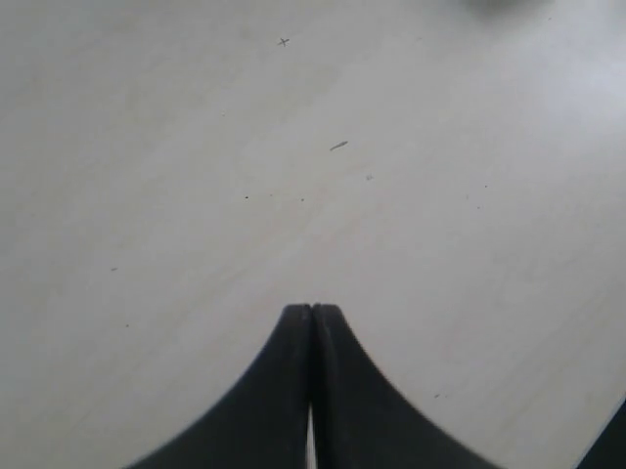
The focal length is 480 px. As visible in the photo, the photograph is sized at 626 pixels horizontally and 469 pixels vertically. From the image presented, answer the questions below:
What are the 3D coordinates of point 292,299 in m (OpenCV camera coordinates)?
(-0.011, 0.051, 0.282)

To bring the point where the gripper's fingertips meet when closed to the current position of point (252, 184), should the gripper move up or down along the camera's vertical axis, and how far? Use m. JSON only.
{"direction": "up", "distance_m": 0.051}

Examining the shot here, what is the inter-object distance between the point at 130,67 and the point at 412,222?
9.52 inches

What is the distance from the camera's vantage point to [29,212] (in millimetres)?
317

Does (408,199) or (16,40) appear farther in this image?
(16,40)

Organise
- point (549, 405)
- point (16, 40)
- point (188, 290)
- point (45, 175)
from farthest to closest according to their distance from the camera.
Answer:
1. point (16, 40)
2. point (45, 175)
3. point (188, 290)
4. point (549, 405)

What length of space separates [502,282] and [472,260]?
0.066ft

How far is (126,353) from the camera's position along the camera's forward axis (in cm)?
27.4

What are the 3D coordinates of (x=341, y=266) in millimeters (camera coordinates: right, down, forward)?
(18, 32, 289)

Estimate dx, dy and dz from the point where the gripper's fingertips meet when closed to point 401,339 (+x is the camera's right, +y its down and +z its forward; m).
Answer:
(0.049, 0.039, 0.149)

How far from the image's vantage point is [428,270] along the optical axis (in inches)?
11.23

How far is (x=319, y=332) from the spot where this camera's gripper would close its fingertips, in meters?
0.02

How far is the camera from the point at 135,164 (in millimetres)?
330

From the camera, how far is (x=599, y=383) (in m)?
0.25

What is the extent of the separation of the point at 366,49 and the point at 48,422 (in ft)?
1.04

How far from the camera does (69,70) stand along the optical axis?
1.216ft

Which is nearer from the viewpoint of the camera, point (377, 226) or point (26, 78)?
point (377, 226)

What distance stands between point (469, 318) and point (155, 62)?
28.9 cm

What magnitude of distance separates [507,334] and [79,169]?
0.948ft

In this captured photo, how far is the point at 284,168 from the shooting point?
12.68 inches

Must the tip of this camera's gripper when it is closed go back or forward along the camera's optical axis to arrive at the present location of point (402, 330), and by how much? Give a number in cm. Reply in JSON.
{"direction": "forward", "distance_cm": 15.1}

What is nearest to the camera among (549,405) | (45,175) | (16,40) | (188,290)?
(549,405)

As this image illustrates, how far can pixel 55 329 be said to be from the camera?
282 mm

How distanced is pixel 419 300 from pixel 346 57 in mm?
191

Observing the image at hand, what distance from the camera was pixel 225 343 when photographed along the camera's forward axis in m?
0.27

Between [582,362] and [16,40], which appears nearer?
[582,362]

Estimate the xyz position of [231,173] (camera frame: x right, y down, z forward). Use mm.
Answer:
(-54, -26, 323)
